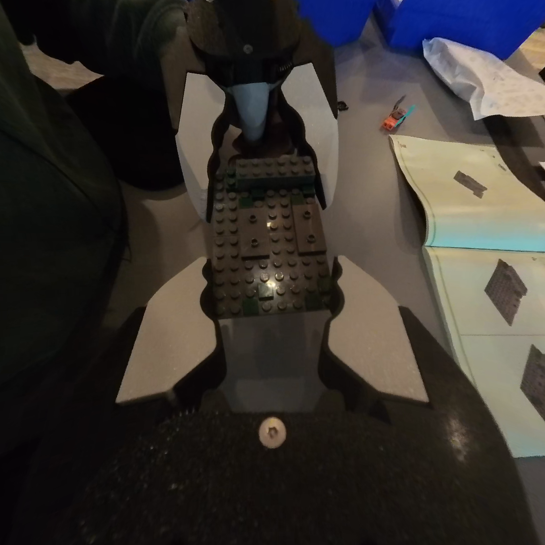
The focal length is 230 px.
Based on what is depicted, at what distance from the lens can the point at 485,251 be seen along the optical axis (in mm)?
268

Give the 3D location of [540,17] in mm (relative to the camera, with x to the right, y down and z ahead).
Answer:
(477, -454, 406)

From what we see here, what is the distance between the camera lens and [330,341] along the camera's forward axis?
0.075 metres

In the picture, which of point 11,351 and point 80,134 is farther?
point 80,134

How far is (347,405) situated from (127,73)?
0.375m

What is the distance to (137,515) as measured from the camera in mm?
39

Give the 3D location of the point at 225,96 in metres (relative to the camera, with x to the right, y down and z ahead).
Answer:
(-0.030, -0.111, 0.145)

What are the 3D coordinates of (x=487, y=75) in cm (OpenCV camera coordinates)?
(35.8, -32.7, 37.9)

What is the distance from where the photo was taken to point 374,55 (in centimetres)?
42.3

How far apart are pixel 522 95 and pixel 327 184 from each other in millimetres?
505

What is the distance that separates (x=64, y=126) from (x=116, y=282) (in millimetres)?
152

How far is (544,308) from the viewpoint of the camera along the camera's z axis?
24.9cm

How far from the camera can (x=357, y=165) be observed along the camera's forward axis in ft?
1.006

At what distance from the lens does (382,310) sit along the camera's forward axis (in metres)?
0.087

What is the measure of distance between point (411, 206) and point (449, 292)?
115mm

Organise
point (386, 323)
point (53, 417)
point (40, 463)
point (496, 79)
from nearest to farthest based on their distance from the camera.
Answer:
point (40, 463)
point (386, 323)
point (53, 417)
point (496, 79)

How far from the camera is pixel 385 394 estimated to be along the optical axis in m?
0.061

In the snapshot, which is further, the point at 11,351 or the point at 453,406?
the point at 11,351

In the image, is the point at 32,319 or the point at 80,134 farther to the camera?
the point at 80,134

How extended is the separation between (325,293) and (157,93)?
0.328 m

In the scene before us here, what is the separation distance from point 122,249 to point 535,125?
67.0 centimetres

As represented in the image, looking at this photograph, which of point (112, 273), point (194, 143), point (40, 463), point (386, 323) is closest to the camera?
point (40, 463)

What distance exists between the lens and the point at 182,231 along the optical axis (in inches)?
9.38
